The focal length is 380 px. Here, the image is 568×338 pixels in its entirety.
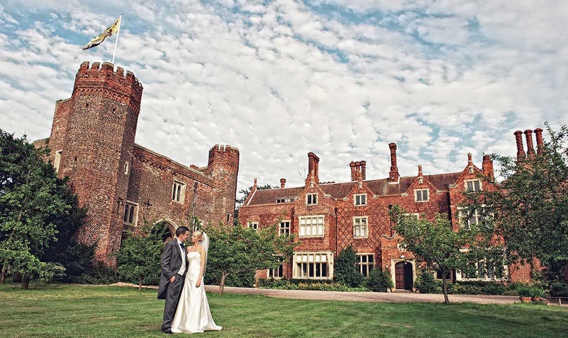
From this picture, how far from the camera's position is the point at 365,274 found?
30094 millimetres

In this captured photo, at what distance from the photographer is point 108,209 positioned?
77.9 ft

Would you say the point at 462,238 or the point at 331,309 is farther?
the point at 462,238

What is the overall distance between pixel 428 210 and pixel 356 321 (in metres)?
22.8

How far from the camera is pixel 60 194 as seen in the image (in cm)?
2088

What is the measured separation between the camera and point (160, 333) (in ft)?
21.3

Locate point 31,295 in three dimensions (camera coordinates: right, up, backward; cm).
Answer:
(-903, -452, -1355)

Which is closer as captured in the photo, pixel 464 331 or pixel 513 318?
pixel 464 331

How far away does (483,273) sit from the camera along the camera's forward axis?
1255cm

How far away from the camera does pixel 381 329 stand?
26.0 feet

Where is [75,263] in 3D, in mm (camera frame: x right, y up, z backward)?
(-11477, -5227, -20875)

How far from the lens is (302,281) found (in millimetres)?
30297

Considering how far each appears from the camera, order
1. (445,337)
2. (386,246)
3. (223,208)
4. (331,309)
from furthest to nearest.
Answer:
(223,208) > (386,246) > (331,309) > (445,337)

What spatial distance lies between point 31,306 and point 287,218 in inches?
1001

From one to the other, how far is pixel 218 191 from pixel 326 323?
2875 cm

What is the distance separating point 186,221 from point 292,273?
1016 cm

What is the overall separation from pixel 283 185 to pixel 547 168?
3170 centimetres

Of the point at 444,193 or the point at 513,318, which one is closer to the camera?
the point at 513,318

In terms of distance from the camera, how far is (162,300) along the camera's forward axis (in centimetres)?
1321

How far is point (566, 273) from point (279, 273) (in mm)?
20269

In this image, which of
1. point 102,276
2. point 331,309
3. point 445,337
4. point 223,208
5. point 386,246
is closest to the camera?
point 445,337

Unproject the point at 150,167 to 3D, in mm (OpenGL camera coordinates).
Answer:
(-10475, 87, -29625)

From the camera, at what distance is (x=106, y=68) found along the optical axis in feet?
83.9
